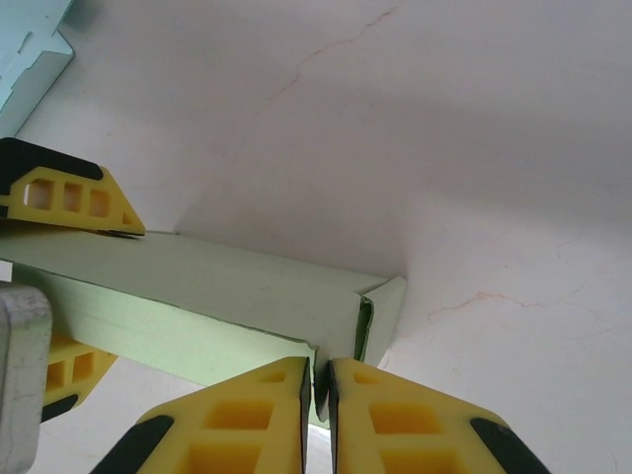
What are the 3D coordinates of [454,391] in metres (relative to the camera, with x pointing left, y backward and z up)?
(-0.074, -0.203, -0.081)

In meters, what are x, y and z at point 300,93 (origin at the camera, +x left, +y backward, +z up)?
(0.008, -0.234, 0.087)

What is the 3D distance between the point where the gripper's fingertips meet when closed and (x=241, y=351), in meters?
0.020

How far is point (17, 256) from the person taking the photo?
0.127m

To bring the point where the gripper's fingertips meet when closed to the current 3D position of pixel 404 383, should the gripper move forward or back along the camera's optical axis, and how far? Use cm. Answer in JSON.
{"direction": "back", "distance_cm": 1.8}

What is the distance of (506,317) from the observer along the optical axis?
0.197 meters

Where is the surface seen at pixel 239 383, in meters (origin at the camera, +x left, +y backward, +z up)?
(0.015, -0.075, -0.029)

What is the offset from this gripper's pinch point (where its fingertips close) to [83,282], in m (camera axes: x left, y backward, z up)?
(0.068, -0.017, 0.020)

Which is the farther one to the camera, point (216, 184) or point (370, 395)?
point (216, 184)

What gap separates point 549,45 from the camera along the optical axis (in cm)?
19.5

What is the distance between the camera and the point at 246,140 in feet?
0.802

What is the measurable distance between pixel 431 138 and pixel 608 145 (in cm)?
8.3

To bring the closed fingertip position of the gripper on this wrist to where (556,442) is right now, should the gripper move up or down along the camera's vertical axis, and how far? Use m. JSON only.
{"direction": "down", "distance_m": 0.067}

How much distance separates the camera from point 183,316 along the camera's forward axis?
9.9cm

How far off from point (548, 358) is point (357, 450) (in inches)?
6.97

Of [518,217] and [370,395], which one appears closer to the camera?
[370,395]

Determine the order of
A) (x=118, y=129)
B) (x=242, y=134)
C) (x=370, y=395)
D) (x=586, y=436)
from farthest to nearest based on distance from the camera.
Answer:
(x=118, y=129) > (x=242, y=134) > (x=586, y=436) > (x=370, y=395)

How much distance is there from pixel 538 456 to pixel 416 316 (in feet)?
0.291

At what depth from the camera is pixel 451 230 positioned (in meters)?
0.206

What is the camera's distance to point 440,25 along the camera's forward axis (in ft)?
0.692

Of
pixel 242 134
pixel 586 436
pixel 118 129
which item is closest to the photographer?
pixel 586 436

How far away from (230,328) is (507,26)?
208 millimetres

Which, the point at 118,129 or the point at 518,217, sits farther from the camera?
the point at 118,129

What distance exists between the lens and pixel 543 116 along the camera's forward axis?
0.638 ft

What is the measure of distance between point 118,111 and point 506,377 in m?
0.299

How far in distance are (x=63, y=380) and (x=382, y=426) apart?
133 mm

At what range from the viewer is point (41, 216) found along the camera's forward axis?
0.454 feet
